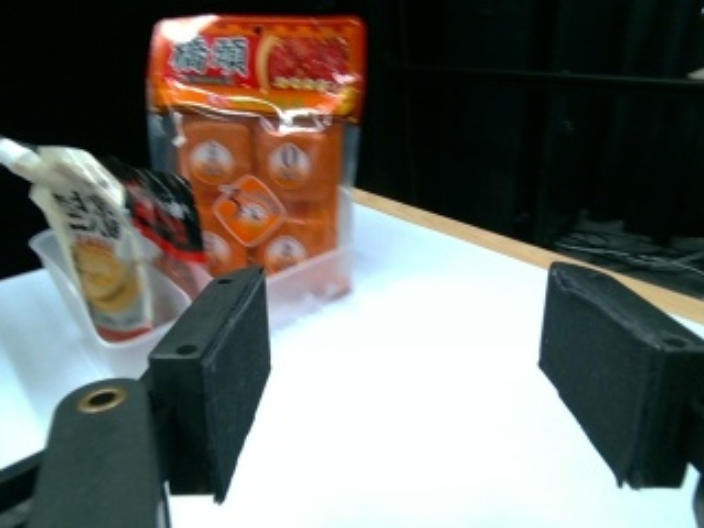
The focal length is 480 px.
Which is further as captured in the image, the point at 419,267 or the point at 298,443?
the point at 419,267

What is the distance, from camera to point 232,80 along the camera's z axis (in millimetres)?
415

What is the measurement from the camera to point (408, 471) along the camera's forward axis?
270 mm

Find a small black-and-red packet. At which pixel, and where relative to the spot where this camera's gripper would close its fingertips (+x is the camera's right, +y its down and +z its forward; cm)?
(163, 216), offset (-14.6, -4.2, 23.3)

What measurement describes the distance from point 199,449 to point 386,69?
5.206 feet

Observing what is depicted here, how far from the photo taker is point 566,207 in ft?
6.292

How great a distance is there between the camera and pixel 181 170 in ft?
1.377

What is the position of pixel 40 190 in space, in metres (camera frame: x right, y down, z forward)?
(-0.208, -0.049, 0.324)

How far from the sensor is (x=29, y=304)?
18.27 inches

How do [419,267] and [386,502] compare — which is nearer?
[386,502]

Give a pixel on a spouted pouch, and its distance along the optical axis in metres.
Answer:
(93, 254), 0.336 metres

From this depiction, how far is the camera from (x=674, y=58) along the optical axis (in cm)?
173.1

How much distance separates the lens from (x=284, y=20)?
414mm

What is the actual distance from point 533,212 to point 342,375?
1.525 m

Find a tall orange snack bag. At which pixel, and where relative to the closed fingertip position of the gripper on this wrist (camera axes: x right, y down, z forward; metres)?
(260, 141), offset (-0.091, -0.114, 0.303)

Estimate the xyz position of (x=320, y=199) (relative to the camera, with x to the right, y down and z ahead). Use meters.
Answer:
(-0.028, -0.058, 0.427)

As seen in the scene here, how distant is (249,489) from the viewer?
269 mm

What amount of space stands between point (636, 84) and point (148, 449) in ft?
3.859

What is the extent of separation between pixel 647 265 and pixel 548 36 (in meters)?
0.924

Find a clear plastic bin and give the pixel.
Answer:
[144, 342]

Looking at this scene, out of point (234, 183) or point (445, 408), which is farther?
point (234, 183)
